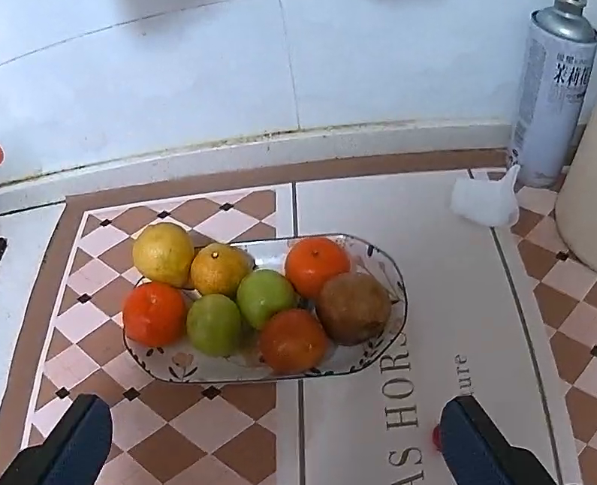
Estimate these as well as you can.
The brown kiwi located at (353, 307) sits 0.374 meters from the camera.
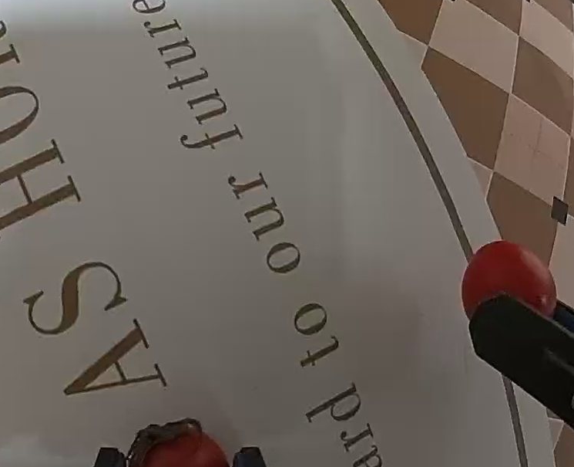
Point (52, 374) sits 0.114 meters from the camera.
